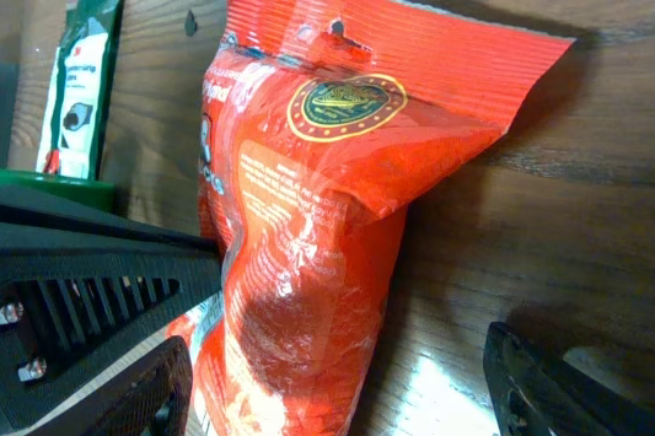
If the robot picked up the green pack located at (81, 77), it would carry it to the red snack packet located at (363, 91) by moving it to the right in the frame.
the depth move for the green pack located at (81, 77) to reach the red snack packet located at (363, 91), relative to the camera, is closer
